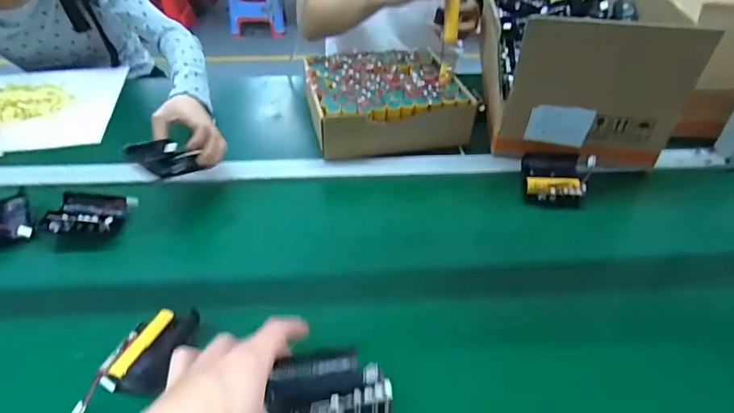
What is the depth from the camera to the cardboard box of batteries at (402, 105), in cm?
75.6
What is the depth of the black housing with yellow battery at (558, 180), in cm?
64.5
